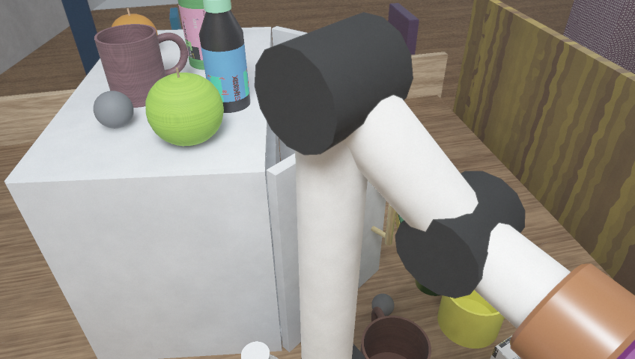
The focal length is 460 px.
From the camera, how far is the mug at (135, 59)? Approx. 21.5 inches.
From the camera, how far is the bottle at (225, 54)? Approx. 20.6 inches.
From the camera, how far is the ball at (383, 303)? Approx. 27.1 inches.
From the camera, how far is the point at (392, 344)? Approx. 25.3 inches.
